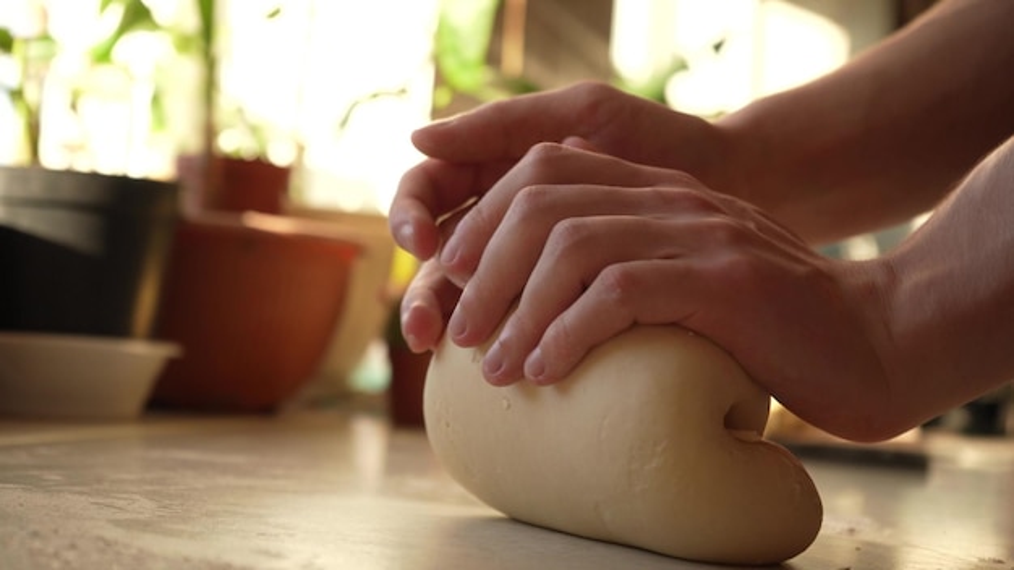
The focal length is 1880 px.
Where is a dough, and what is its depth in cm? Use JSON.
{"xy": [629, 449], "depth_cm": 71.6}
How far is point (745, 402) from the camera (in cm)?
73.3
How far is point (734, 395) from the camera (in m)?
0.724
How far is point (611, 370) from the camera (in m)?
0.724
